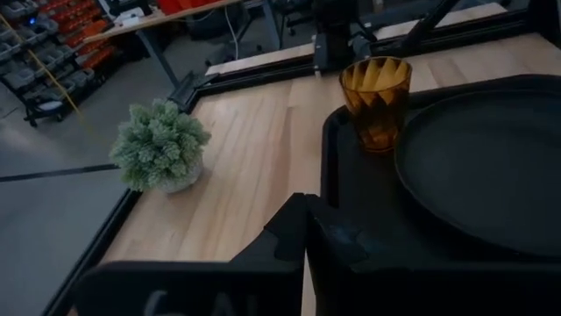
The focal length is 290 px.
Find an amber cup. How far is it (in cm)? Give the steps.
Pixel: (374, 80)
Endpoints: (375, 57), (375, 152)
Size in pixels = 152 − 57 = 95 px
Actual size ≈ 12.9 cm
Depth = focal length × actual size ÷ size in pixels = 290 × 12.9 ÷ 95 = 39.4 cm
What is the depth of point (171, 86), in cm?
320.6
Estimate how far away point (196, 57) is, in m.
3.72
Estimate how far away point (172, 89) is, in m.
3.20
